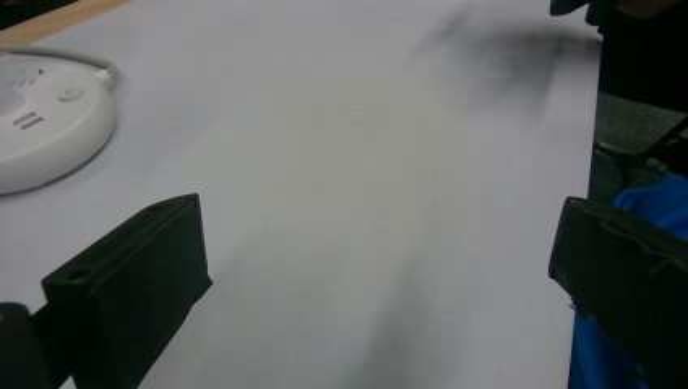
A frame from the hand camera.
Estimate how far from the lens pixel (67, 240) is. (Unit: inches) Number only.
8.2
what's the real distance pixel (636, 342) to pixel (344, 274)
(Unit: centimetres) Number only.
14.9
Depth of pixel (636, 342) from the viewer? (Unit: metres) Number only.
0.067
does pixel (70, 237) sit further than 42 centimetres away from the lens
nope
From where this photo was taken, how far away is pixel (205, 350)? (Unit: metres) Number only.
0.174
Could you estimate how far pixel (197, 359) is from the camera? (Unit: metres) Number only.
0.171
